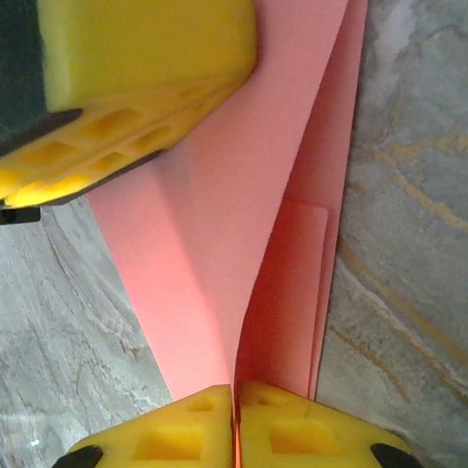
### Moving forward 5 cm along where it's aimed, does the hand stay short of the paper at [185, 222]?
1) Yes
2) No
2) No

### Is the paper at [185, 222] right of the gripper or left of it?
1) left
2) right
1) left

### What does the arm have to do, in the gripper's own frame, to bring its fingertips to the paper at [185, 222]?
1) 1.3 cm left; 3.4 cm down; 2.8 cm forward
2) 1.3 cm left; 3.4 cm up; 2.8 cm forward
2) 1.3 cm left; 3.4 cm up; 2.8 cm forward

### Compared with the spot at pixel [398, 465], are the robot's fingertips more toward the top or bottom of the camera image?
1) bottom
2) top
2) top

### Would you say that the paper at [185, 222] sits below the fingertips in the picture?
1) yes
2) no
2) no

